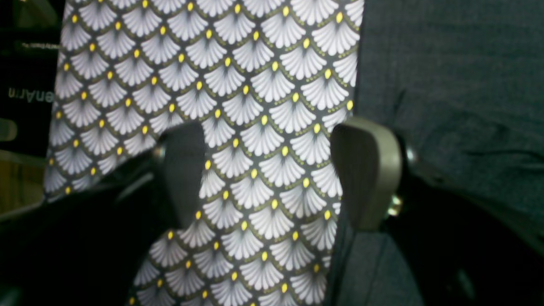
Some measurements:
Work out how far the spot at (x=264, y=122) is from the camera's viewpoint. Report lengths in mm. about 191 millimeters
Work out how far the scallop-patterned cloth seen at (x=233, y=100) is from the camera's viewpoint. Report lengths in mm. about 195 millimeters
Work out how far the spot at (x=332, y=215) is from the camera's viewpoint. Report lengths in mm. about 185 millimeters
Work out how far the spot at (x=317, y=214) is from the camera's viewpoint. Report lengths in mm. about 187 millimeters
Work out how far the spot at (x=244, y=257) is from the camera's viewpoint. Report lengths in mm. about 195 millimeters
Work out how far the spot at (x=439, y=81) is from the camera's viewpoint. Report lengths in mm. about 170 millimeters
